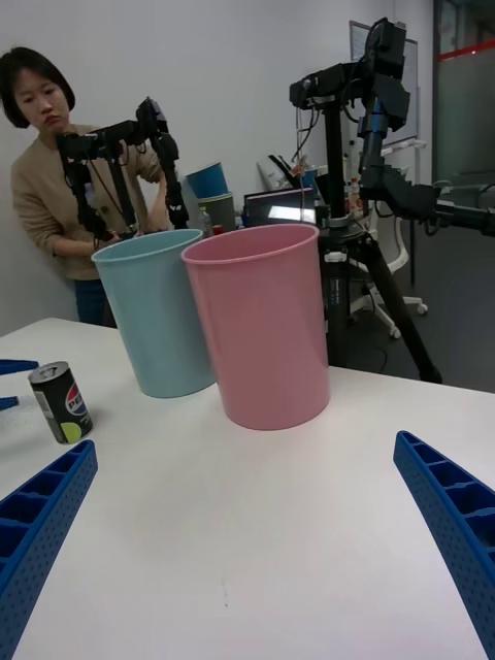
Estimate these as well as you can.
Depth reading at the person seen at 53,196? 1.38 meters
What depth would a depth sensor at the camera report for the spot at 116,483? 0.46 meters
depth from camera for the can seen at 61,402 0.53 meters
